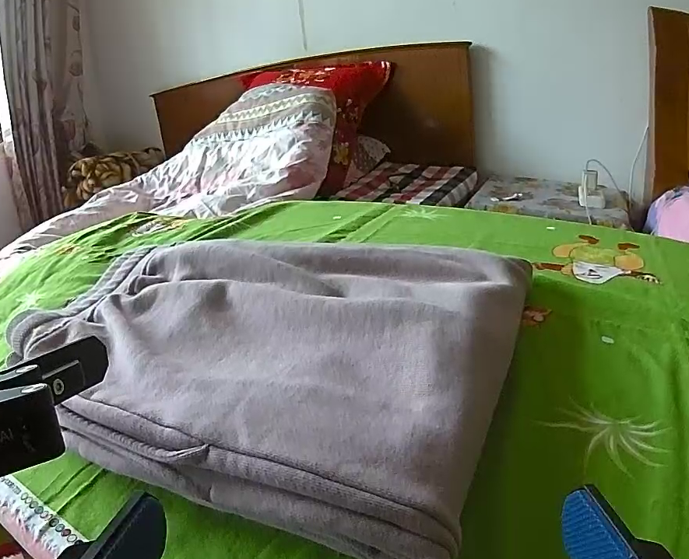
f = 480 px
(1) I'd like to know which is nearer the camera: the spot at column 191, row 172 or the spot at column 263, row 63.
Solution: the spot at column 191, row 172
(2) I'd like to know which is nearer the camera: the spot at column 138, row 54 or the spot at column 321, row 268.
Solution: the spot at column 321, row 268
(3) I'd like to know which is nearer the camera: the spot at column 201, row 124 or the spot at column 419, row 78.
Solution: the spot at column 419, row 78
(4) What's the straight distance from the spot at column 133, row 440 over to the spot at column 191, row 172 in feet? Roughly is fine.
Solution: 5 feet
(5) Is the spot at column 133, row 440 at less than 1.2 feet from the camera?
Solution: yes
